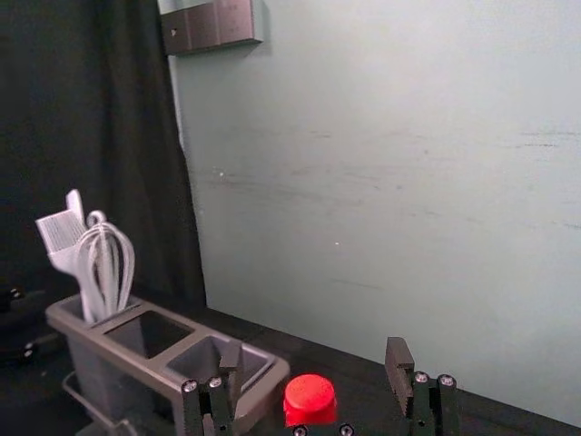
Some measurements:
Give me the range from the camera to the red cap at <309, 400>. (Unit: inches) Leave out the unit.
7.9
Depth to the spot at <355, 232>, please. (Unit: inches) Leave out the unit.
30.6
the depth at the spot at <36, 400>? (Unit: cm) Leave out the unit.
43.4
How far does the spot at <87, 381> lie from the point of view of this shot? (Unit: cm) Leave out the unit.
33.0
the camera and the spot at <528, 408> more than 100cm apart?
No.
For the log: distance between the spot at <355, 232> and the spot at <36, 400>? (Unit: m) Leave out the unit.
0.599
